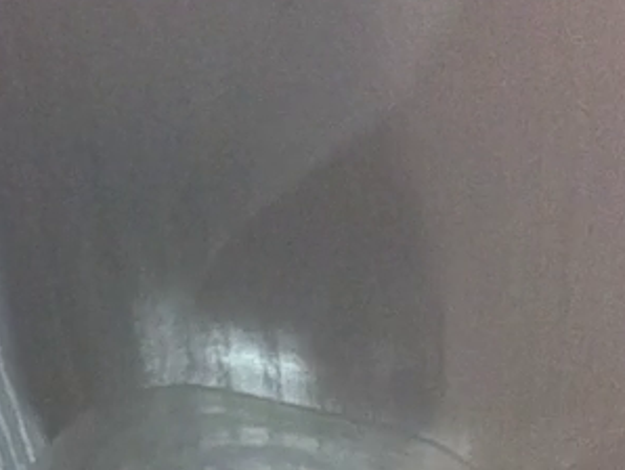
sensor-to-surface at column 152, row 82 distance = 82 mm
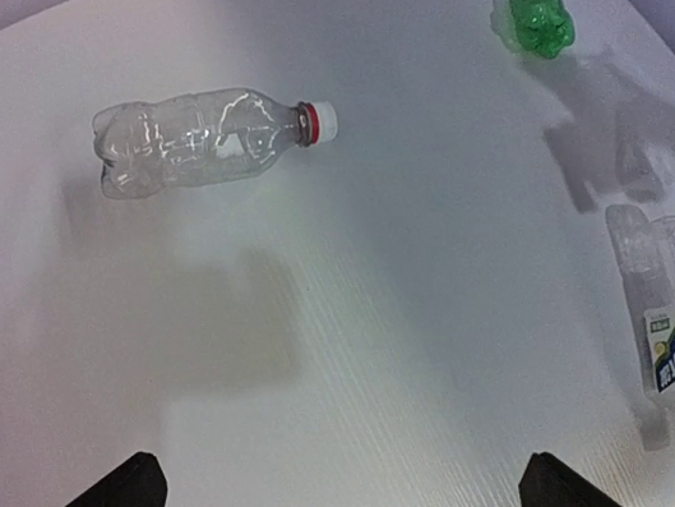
sensor-to-surface at column 83, row 280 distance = 253 mm
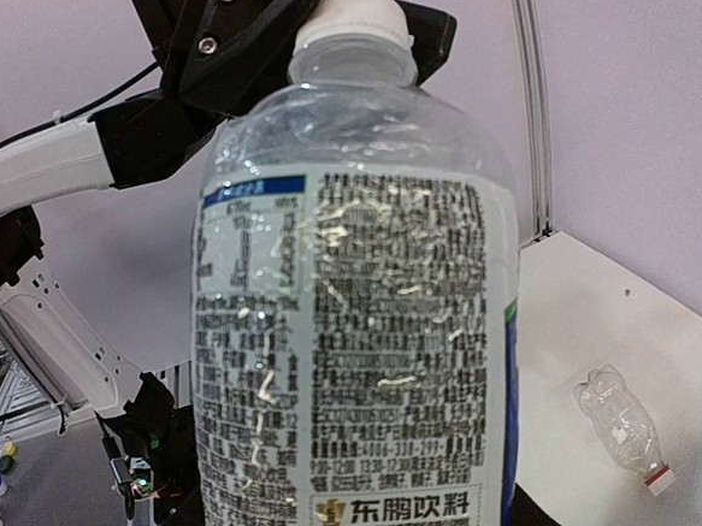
sensor-to-surface at column 375, row 516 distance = 52 mm
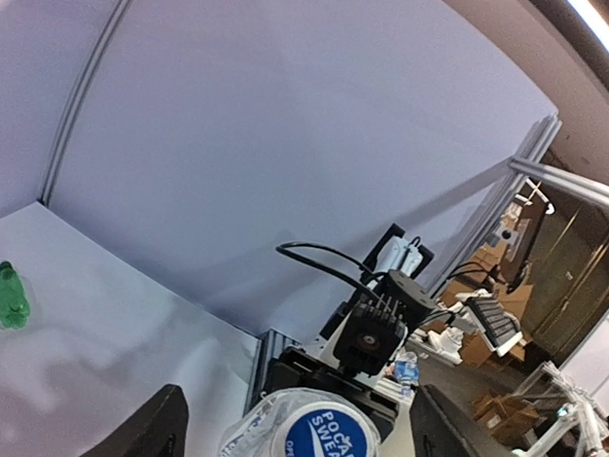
sensor-to-surface at column 565, row 256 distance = 3710 mm
